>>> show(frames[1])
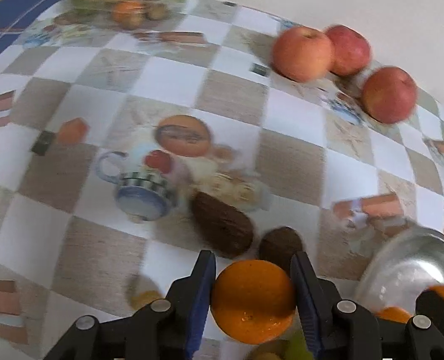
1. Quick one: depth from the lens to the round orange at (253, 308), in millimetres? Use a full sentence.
From the lens, the round orange at (253, 308) is about 92 mm away.
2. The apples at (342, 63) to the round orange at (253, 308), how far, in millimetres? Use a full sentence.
The straight-line distance between the apples at (342, 63) and the round orange at (253, 308) is 308 mm.
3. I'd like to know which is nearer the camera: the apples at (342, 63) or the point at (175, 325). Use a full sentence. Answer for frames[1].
Comparing the apples at (342, 63) and the point at (175, 325), the smaller distance from the camera belongs to the point at (175, 325).
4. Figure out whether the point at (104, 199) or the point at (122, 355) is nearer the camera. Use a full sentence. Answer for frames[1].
Of the point at (122, 355) and the point at (104, 199), the lower depth value goes to the point at (122, 355).
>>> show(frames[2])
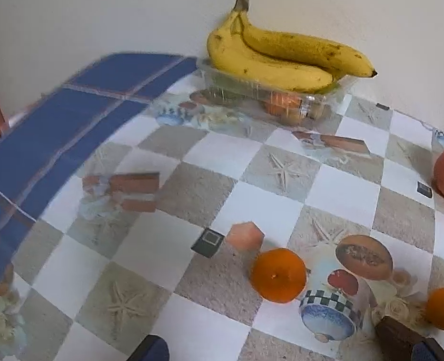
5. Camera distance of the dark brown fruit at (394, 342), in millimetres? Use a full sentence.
From the lens, the dark brown fruit at (394, 342) is about 148 mm away.
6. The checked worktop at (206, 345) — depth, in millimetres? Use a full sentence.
From the lens, the checked worktop at (206, 345) is about 177 mm away.
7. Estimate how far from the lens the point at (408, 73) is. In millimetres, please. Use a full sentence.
The point at (408, 73) is at a depth of 333 mm.
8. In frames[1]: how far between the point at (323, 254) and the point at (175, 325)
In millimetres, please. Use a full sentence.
The real-world distance between the point at (323, 254) and the point at (175, 325) is approximately 157 mm.
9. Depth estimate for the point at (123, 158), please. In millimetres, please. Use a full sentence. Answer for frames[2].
Measured from the camera, the point at (123, 158) is 312 mm away.
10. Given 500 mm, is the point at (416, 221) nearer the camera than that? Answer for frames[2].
yes
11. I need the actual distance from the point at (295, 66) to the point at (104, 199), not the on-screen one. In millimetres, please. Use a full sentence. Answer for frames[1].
The point at (295, 66) and the point at (104, 199) sit about 225 mm from each other.
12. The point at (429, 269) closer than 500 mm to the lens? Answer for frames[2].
yes
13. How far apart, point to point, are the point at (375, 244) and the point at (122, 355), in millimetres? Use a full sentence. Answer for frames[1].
The distance from the point at (375, 244) to the point at (122, 355) is 224 mm.
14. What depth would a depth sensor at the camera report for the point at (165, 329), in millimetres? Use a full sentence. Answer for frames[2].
In camera coordinates, the point at (165, 329) has a depth of 187 mm.
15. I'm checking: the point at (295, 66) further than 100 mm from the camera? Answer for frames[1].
yes
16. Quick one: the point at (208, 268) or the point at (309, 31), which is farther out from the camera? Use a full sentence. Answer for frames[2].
Of the point at (309, 31) and the point at (208, 268), the one with the larger depth is the point at (309, 31).
